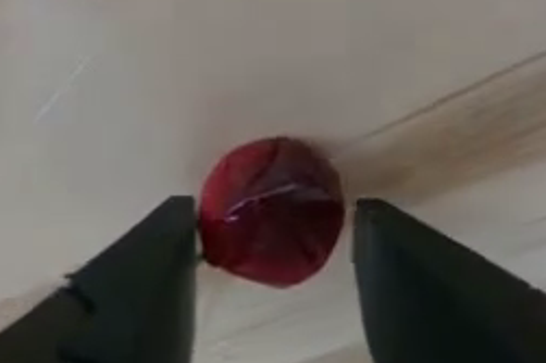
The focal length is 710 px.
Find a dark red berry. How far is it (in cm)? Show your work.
Position in the image: (270, 211)
Edge pixels: (271, 138), (271, 285)
Apparent span = 285 - 138 = 147 px
Real span ≈ 2.2 cm
Distance from the camera = focal length * real span / apparent span = 710 * 2.2 / 147 = 10.6 cm
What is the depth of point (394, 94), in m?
0.102
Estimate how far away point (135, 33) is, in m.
0.098
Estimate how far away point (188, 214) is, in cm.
9.8
